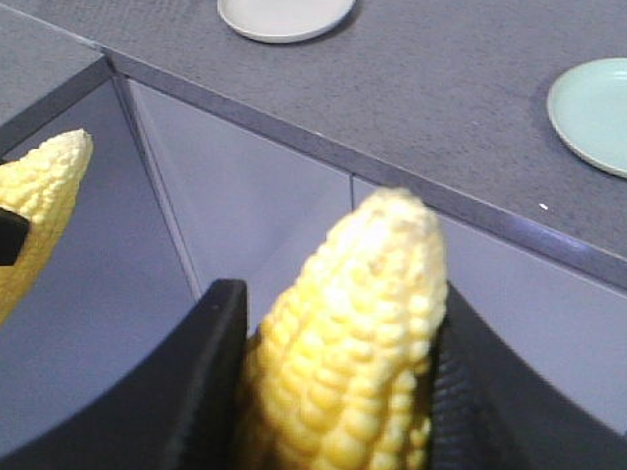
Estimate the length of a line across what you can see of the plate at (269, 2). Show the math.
Actual size ~ 19.3 cm
Edges: (218, 2), (353, 2)
Size in pixels = 353 - 218 = 135 px
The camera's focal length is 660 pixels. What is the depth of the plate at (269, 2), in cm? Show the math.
Distance = focal length * actual size / size in pixels = 660 * 19.3 / 135 = 94.4 cm
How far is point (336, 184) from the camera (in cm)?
83.0
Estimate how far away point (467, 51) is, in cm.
86.5
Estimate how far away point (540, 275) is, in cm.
71.7
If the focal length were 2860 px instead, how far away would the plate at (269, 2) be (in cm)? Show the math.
Distance = focal length * actual size / size in pixels = 2860 * 19.3 / 135 = 408.9 cm
